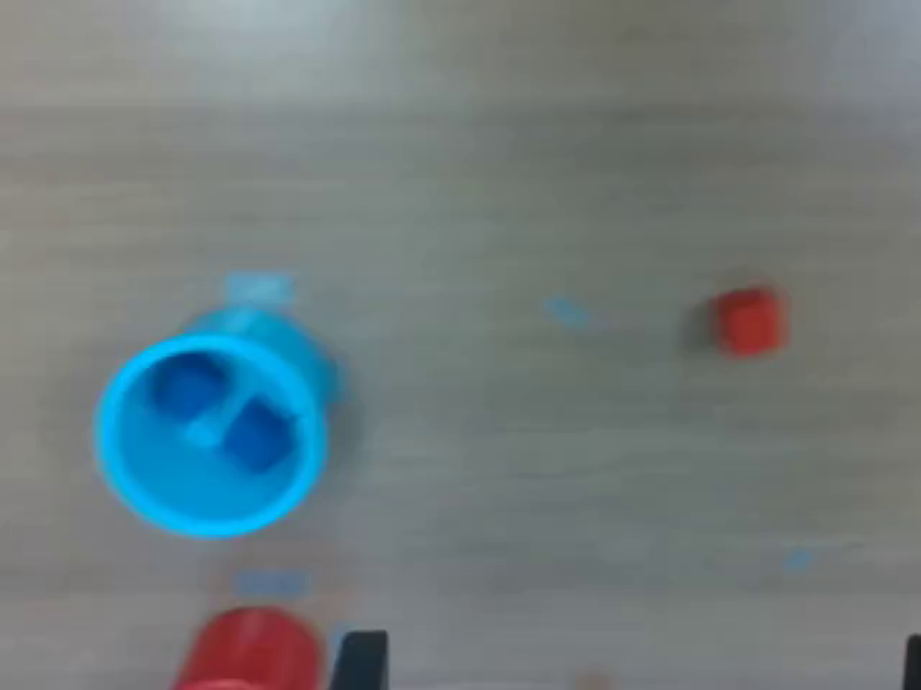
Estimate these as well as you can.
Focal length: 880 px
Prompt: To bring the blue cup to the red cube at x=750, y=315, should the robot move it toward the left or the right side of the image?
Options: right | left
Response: right

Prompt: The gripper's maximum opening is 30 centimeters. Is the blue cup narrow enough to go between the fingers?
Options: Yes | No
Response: Yes

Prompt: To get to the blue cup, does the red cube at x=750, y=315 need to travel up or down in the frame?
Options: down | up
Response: down

